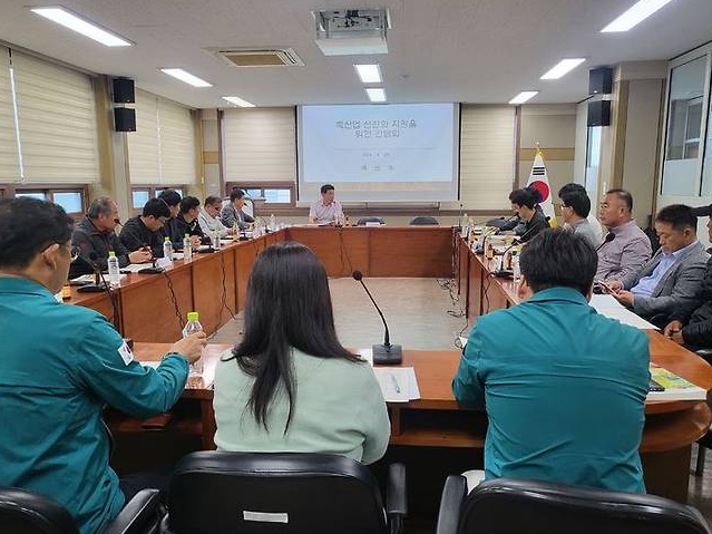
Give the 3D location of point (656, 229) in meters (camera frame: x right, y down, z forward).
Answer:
(1.77, -0.22, 3.08)

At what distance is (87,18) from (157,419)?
3766 mm

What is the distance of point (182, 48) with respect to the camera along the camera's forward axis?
5.09 m

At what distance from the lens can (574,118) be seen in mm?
8929

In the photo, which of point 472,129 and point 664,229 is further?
point 472,129

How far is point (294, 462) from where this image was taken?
951 millimetres

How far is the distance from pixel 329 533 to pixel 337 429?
0.20 meters

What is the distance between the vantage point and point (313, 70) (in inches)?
243

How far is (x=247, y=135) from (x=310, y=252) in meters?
8.64

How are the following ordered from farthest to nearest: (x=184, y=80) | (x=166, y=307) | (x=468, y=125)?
(x=468, y=125) → (x=184, y=80) → (x=166, y=307)

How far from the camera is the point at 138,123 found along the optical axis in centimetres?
748

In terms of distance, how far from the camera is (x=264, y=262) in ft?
4.09

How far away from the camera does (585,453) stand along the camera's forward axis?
1.12 meters

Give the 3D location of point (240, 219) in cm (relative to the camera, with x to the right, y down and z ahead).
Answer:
(-165, -68, 742)

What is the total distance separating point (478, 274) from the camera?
4736 mm

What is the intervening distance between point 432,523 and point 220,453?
135cm

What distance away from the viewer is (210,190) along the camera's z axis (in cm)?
966

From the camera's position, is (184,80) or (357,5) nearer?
(357,5)

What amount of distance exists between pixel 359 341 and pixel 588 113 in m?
4.44

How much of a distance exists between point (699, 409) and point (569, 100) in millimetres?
7994

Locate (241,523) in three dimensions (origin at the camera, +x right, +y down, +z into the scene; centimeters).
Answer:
(-22, 50, 101)

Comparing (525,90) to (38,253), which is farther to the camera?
(525,90)

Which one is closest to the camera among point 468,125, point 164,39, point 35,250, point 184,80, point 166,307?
point 35,250
